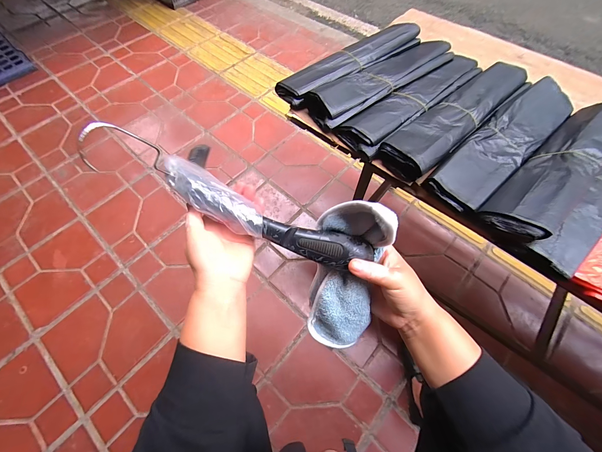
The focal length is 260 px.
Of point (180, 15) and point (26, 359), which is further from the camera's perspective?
point (180, 15)

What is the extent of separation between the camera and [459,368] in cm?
29.0

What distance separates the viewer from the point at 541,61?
58.0cm

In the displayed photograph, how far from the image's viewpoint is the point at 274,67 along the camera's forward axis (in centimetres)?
147.3

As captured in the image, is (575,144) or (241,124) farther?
(241,124)

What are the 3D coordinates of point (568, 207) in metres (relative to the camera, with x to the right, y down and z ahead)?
(0.361, -0.025, 0.349)

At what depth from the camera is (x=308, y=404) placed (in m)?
0.76

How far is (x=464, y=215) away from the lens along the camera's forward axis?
1.282ft

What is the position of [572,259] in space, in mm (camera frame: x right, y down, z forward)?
(357, 44, 340)

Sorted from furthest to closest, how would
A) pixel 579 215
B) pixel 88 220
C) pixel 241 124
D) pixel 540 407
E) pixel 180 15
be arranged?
pixel 180 15
pixel 241 124
pixel 88 220
pixel 579 215
pixel 540 407

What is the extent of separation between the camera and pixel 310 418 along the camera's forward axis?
0.73m

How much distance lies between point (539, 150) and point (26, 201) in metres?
1.66

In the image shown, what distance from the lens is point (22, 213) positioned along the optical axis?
1.04m

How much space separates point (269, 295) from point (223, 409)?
0.60 m

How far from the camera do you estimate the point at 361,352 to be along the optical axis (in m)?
0.82

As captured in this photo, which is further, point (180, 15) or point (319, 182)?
point (180, 15)

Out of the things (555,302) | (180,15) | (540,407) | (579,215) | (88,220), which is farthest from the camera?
(180,15)

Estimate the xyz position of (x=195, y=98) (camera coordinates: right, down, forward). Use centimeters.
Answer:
(-55.0, -66.5, 134.8)

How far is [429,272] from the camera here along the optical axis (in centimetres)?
95.7

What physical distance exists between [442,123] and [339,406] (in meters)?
0.77

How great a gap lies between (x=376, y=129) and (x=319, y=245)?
264mm

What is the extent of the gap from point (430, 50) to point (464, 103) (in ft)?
0.61

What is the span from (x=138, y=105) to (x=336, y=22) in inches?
56.52
